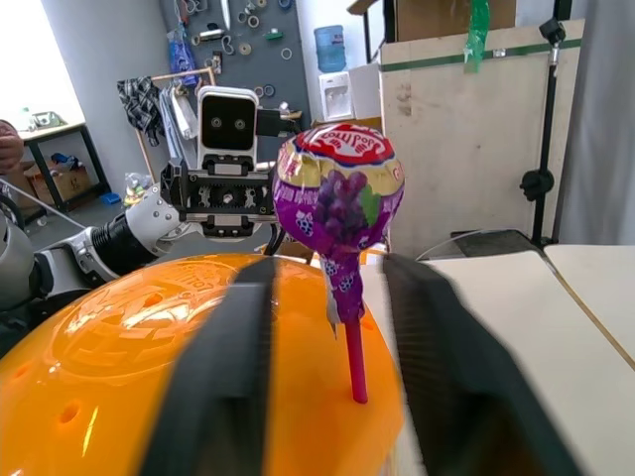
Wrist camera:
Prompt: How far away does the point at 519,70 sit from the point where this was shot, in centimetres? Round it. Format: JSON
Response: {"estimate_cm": 88}

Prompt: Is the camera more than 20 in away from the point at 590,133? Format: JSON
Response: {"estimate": true}

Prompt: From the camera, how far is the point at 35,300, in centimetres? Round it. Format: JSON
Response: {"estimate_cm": 32}

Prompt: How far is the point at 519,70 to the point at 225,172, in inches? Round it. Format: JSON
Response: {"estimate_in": 35}

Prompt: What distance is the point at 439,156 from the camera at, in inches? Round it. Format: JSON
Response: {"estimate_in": 38}

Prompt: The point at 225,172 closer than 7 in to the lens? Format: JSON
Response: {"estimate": false}

